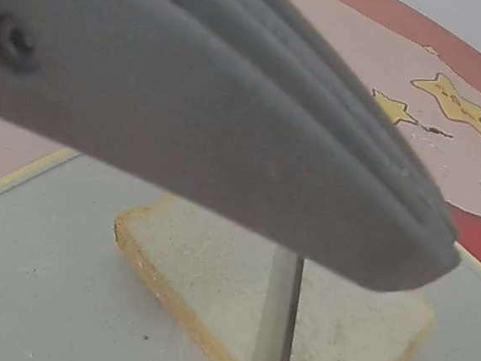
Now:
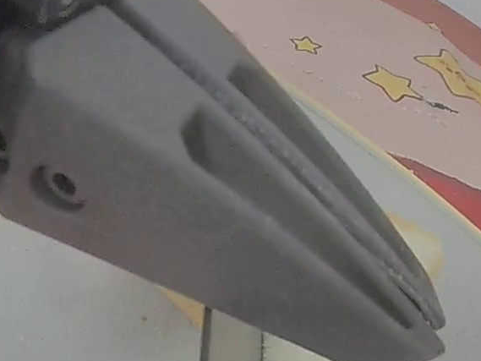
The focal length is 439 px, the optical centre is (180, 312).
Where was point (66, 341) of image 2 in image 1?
[72, 358]
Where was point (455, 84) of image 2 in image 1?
[450, 108]
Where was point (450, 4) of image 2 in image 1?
[448, 27]
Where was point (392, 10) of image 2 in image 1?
[390, 33]
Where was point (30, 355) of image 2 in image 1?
out of view
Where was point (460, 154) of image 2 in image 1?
[453, 178]
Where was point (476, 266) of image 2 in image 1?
[465, 288]
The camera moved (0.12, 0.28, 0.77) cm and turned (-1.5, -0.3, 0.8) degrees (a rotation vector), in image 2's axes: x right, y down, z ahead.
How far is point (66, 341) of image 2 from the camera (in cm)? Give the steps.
Same point in image 1: (72, 358)
Lens distortion: small
Corrected for the turn = (72, 358) rotated by (1.5, 0.3, -0.8) degrees = (75, 348)
Parallax in x = 75 − 66 = 9 px, too small to triangulate
Depth by eye ≈ 13.4 cm
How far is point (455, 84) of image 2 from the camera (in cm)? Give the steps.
Same point in image 1: (450, 108)
Lens distortion: too large to triangulate
Depth by eye ≈ 24.8 cm
